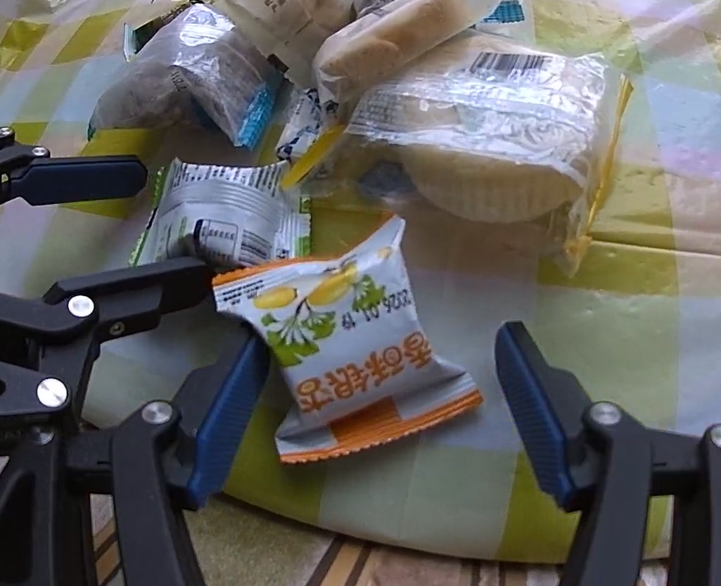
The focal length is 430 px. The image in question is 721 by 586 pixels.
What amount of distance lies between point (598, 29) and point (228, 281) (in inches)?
8.35

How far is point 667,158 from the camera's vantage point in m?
0.141

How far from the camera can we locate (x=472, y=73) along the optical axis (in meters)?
0.121

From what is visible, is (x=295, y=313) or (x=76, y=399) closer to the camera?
(x=76, y=399)

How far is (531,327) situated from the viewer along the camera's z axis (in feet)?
0.436

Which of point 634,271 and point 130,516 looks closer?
point 130,516

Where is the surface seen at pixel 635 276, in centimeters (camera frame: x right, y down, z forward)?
(9.7, -0.2, 13.1)

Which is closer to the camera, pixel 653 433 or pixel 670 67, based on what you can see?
pixel 653 433

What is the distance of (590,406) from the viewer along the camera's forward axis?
0.079 meters

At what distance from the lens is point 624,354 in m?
0.124

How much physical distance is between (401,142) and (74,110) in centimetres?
21.6

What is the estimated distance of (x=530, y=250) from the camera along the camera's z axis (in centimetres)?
14.0

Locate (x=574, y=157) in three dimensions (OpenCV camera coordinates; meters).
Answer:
(0.057, -0.034, 0.101)

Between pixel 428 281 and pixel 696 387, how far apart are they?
0.345 feet

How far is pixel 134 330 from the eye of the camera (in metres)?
0.112

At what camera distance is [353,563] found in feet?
0.396

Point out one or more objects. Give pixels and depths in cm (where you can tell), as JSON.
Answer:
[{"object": "grey-and-green packet", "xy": [230, 217], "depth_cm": 13.4}, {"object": "white-and-orange packet", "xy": [356, 343], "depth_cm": 10.9}, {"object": "large clear pastry bag", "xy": [490, 132]}]

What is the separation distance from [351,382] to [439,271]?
5.3 cm
